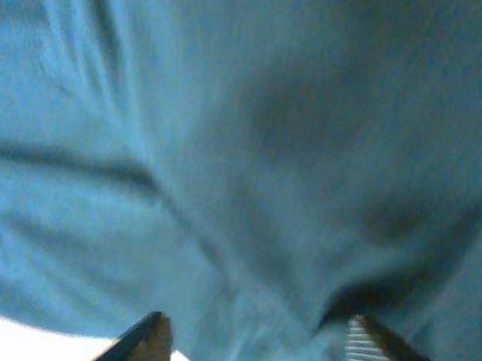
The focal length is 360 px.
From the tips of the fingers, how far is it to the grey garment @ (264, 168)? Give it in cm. My estimate: 8.7 cm.
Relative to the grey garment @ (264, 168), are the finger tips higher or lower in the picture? The finger tips are lower in the picture.
